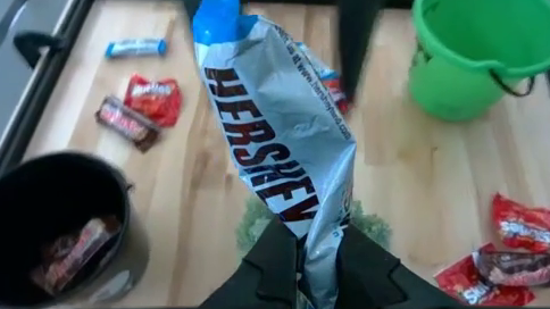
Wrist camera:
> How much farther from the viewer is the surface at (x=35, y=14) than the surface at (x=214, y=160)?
138 cm
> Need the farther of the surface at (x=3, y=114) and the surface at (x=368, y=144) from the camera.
The surface at (x=3, y=114)
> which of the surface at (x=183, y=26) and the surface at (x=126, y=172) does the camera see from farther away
The surface at (x=183, y=26)
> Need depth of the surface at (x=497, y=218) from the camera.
42 cm
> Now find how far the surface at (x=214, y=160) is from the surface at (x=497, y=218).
35 cm
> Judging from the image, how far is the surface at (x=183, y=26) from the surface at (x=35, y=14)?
171 cm
